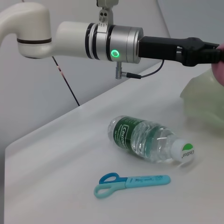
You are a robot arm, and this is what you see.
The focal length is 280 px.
[request] Measure how far point [16, 83] and point [194, 195] are from each other. Answer in cm. Tell me briefly.
[reply] 62.2 cm or so.
[request] How far does the camera sit from point [61, 178]? Answer in cm. Answer in a sentence.
[reply] The camera is 53.5 cm from point [61, 178].
[request] How far is point [16, 83] from where the picture was taken? Answer in cm. Tell me briefly.
[reply] 81.7 cm.
[request] Given point [36, 153] and point [194, 195], return the one closer to the camera. Answer in a sentence.
[reply] It's point [194, 195].
